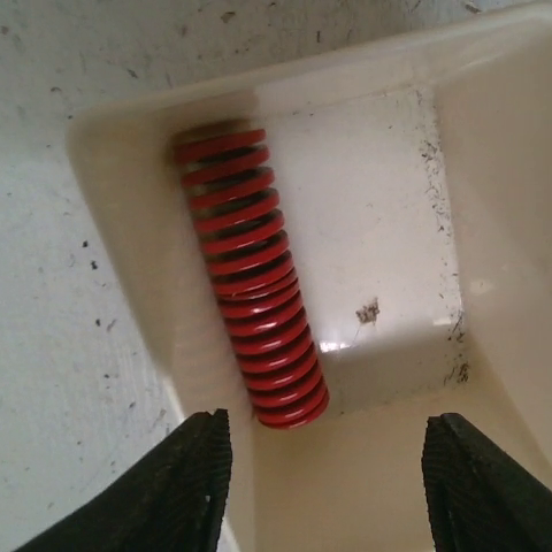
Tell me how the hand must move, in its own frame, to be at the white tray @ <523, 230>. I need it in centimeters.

right: 5.4cm / up: 3.0cm / forward: 4.9cm

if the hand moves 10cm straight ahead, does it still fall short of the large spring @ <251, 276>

no

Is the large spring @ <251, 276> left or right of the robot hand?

left

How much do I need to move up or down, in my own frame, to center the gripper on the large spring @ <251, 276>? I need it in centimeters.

up: 1.0cm

